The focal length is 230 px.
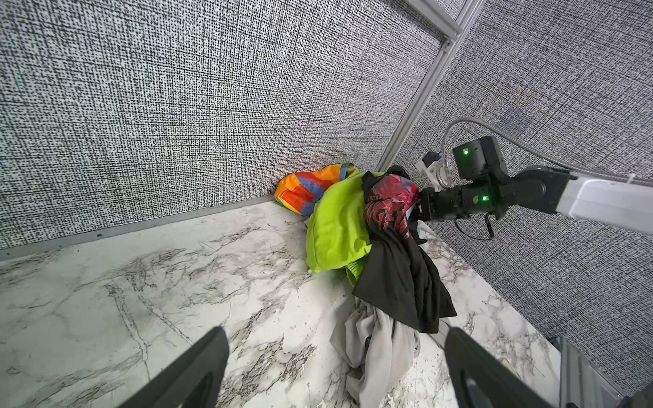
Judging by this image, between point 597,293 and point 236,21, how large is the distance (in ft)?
3.245

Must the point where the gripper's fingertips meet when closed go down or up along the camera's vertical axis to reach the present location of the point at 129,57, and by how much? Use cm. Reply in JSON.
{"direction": "up", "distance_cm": 23.5}

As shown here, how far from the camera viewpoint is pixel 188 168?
17.19 inches

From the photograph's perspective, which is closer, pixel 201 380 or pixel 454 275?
pixel 201 380

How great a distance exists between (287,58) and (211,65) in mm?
138

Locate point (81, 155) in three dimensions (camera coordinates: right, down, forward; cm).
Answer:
(-36.4, -7.1, 32.7)

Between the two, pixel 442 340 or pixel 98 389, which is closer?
pixel 98 389

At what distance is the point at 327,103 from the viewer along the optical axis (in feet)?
1.839

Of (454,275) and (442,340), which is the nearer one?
(442,340)

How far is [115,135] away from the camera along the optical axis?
0.338 metres

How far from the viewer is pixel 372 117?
0.707 m

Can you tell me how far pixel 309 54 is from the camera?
45.2 centimetres

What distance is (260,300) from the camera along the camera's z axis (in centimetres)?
38.8

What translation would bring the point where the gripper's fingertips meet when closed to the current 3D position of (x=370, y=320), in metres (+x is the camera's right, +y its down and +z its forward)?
(0.056, 0.113, 0.266)

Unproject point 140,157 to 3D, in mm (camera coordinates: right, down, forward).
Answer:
(-322, -80, 376)

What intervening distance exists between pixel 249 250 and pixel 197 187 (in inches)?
6.52

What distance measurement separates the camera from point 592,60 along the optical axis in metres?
0.519

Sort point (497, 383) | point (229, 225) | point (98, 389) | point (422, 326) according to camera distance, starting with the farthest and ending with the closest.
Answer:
point (229, 225) > point (422, 326) > point (98, 389) > point (497, 383)

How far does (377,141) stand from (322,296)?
1.857 feet

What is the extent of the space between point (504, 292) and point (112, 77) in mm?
1028

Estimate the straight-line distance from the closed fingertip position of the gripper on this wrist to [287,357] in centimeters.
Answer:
30.6

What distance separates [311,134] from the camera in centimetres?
59.2

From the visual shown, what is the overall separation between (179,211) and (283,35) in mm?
375

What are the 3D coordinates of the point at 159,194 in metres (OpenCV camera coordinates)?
(-0.330, -0.025, 0.426)

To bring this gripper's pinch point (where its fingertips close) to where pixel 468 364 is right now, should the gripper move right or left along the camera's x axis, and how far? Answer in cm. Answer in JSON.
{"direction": "right", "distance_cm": 4.3}

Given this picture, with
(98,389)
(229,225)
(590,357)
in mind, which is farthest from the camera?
(590,357)

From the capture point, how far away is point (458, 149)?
0.411 m
